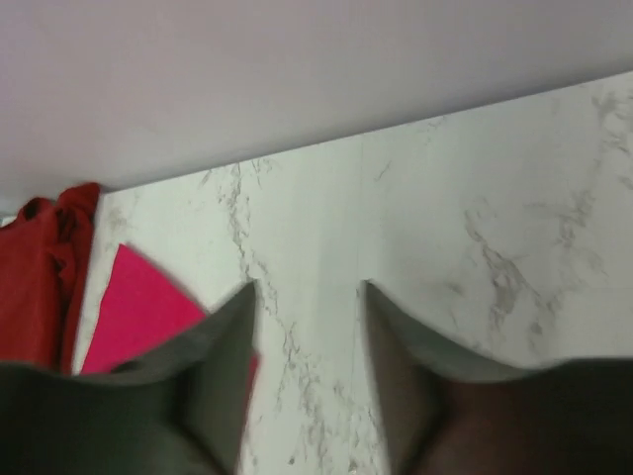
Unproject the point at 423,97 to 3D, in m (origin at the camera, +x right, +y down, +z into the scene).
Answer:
(0.053, -0.069, 0.188)

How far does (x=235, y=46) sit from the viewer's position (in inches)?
6.46

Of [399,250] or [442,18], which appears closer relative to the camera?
[442,18]

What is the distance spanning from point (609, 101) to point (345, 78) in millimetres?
110

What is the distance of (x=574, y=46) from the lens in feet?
0.48

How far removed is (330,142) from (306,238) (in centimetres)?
6.1

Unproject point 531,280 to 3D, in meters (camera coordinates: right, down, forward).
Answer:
(0.090, 0.017, 0.160)

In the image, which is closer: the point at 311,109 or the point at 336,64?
the point at 336,64

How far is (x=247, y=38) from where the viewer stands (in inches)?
6.24

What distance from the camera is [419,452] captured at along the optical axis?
0.07 m

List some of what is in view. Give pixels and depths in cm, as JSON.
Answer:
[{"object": "magenta sleeve", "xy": [138, 307], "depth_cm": 31.0}, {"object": "maroon t-shirt", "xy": [45, 267], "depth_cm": 35.3}]

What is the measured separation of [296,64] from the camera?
17.3 cm

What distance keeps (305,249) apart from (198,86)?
10.6 centimetres

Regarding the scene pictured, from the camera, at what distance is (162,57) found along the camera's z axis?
176mm

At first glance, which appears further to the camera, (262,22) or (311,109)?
(311,109)

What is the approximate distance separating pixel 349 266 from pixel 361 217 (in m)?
0.03

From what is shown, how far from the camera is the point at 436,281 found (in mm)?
182

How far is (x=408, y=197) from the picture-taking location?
19.9 centimetres
